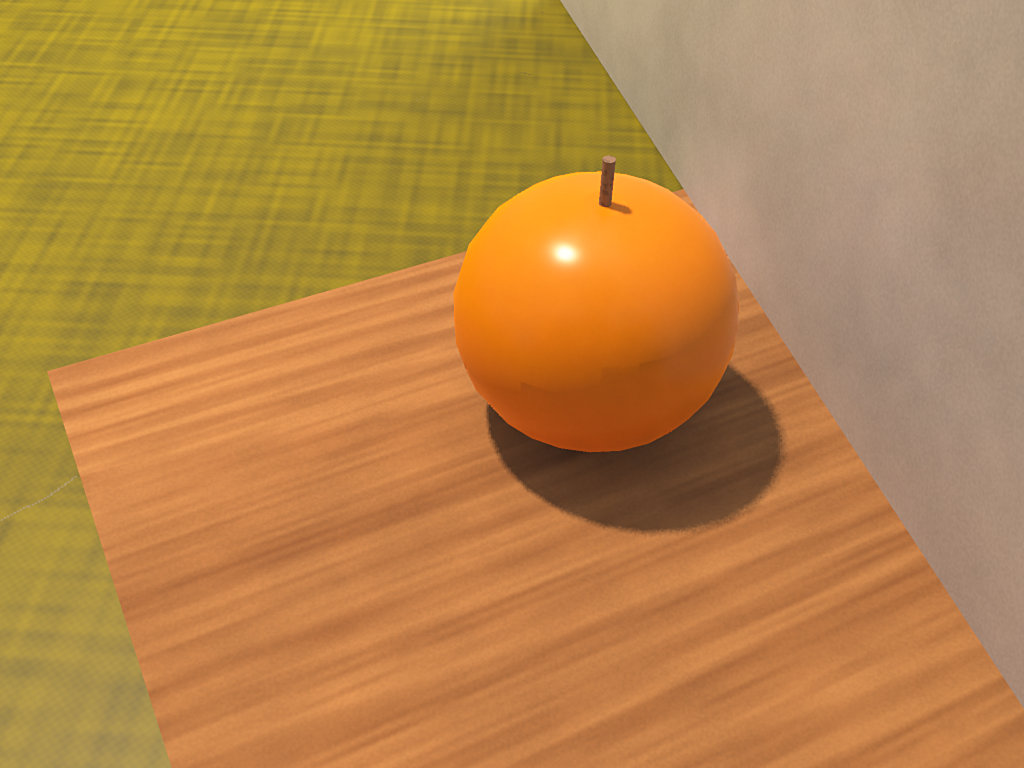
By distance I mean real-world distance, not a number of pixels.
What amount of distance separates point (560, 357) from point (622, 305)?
0.01 meters

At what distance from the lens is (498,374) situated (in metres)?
0.23

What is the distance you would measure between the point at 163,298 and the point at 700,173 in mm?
147

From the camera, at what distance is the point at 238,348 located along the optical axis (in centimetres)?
27.4

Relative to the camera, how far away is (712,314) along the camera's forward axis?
0.730 feet

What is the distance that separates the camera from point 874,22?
0.22 metres

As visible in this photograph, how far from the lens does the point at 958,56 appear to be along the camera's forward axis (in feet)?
0.64

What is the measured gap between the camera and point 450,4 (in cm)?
41.0

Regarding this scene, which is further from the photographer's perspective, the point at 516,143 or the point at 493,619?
the point at 516,143

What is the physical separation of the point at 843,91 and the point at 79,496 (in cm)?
18.0

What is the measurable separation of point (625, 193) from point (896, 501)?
0.09 metres

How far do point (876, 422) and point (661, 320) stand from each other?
0.197 feet

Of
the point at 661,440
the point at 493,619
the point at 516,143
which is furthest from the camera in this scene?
the point at 516,143

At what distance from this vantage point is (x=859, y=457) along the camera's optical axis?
252 millimetres

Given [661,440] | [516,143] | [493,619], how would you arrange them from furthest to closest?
1. [516,143]
2. [661,440]
3. [493,619]

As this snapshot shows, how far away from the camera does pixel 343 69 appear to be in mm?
374

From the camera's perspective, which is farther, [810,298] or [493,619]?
[810,298]

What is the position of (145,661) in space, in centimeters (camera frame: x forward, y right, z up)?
(21.1, -6.8, -5.1)

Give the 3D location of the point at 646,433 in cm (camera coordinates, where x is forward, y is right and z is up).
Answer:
(23.1, 2.7, -1.0)

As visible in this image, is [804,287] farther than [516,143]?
No

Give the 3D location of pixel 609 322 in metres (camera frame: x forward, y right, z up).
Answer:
(0.214, 0.018, 0.012)

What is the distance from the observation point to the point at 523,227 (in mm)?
224
